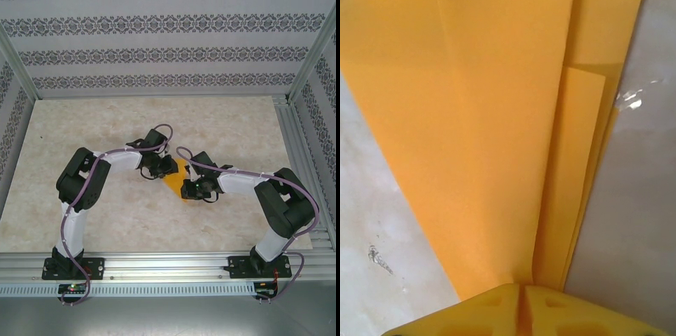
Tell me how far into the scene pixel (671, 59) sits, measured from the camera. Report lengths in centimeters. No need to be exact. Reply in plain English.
Looks like 6 cm.
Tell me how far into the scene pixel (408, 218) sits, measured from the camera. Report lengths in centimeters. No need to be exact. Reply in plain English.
Looks like 10 cm.
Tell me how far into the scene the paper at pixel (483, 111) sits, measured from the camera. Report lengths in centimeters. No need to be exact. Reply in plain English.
Looks like 8 cm.
